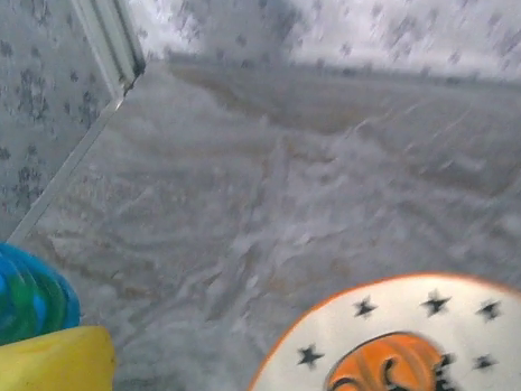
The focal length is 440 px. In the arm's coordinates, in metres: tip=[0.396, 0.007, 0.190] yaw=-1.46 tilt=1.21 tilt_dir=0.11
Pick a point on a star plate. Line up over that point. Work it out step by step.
Star plate: at (411, 370)
Going straight down, the gripper lands: below the picture
Offset right in the picture ≈ 0.049 m
Offset up in the picture ≈ 0.060 m
Picture right, in the arm's axes = (cos(yaw), sin(yaw)) = (cos(-1.46), sin(-1.46)) = (0.111, -0.994)
Picture up, in the arm's axes = (-sin(yaw), cos(yaw)) = (0.994, 0.111)
Move = offset right × picture right + offset up × picture up = 0.049 × (0.111, -0.994) + 0.060 × (0.994, 0.111) = (0.065, -0.042) m
Goal = tip + move = (0.396, 0.007) + (0.065, -0.042) = (0.461, -0.035) m
Distance to move = √(0.065² + (-0.042)²) = 0.077 m
Lined up before moving (within 0.02 m)? 0.077 ≥ 0.02, so no
